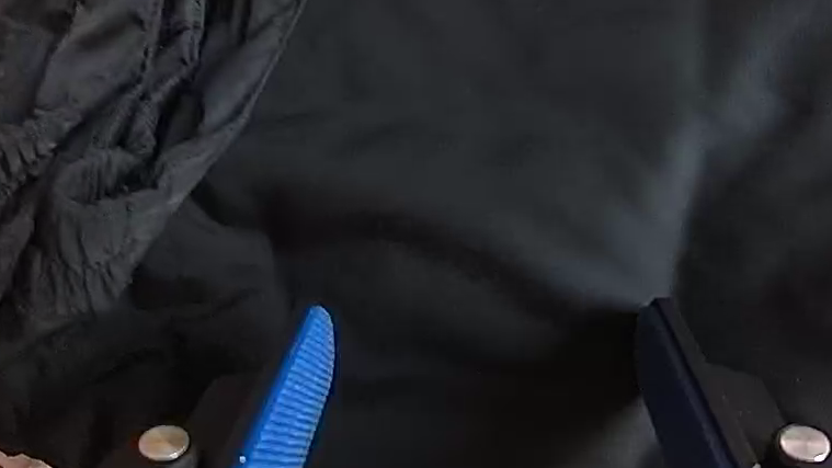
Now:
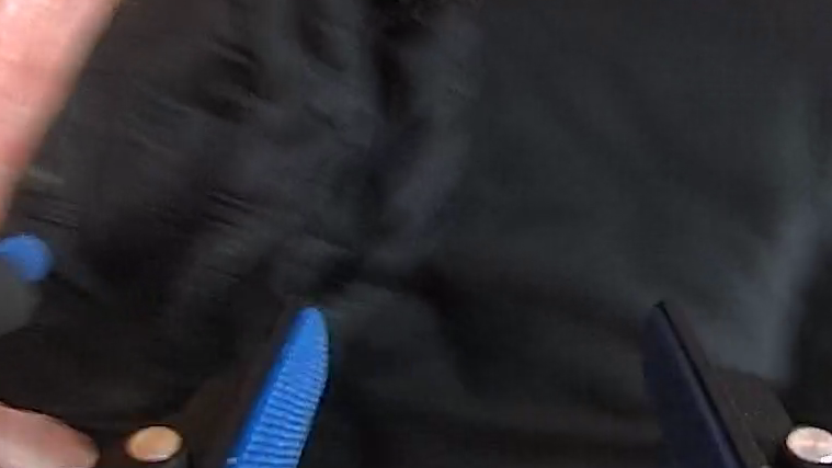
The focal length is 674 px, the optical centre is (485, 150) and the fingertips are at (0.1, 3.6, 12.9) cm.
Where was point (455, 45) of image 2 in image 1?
out of view
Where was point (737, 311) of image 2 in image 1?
[617, 245]
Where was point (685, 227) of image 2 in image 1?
[555, 148]
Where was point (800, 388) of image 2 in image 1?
[704, 338]
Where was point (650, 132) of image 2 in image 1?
[517, 43]
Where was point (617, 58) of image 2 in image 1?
out of view
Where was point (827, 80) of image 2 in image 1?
out of view
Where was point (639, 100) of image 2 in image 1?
[505, 9]
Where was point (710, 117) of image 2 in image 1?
[587, 25]
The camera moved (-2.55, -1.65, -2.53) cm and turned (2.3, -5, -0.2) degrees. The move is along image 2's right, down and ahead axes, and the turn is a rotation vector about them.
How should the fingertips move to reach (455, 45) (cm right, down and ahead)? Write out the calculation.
Same point in image 1: out of view, so can't triangulate
Estimated depth ≈ 21.3 cm
Right of the camera = (x - centre x) * depth / focal length = (455 - 485) * 21.3 / 674 = -0.9 cm
Down from the camera = (y - centre y) * depth / focal length = (45 - 150) * 21.3 / 674 = -3.3 cm
From the fingertips = (right, down, depth) - fingertips = (-0.9, -3.3, 21.3) - (0.1, 3.6, 12.9) = (-1.0, -6.9, 8.4) cm
Between the fingers? no
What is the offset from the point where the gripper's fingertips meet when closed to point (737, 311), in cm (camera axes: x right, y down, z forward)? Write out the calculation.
Same point in image 1: (617, 245)
Lens distortion: too large to triangulate
Estimated depth ≈ 17.2 cm
Right of the camera ≈ 6.9 cm
Down from the camera ≈ 4.4 cm
From the fingertips = (right, down, depth) - fingertips = (6.9, 4.4, 17.2) - (0.1, 3.6, 12.9) = (6.8, 0.8, 4.3) cm
Between the fingers? no
